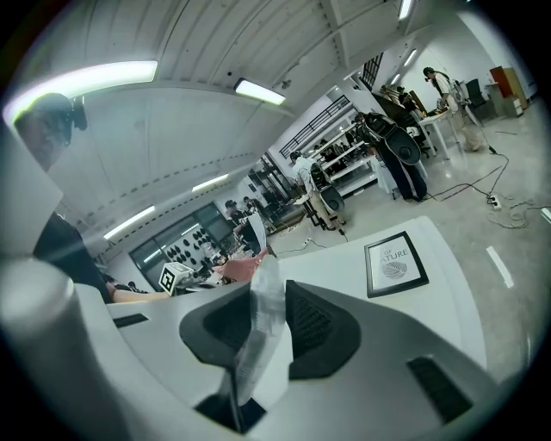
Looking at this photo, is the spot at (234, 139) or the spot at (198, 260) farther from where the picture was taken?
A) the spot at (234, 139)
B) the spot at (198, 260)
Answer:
B)
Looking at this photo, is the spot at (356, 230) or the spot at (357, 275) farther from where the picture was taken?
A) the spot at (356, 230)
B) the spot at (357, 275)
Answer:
A)
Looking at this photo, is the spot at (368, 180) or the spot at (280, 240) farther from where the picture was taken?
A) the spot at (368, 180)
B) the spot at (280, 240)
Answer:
B)
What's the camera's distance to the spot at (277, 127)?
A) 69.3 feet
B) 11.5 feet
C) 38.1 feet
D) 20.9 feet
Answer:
B)
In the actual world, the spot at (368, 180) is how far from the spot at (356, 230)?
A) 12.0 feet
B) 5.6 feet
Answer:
B)
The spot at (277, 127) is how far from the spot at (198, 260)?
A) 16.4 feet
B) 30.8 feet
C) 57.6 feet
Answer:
A)
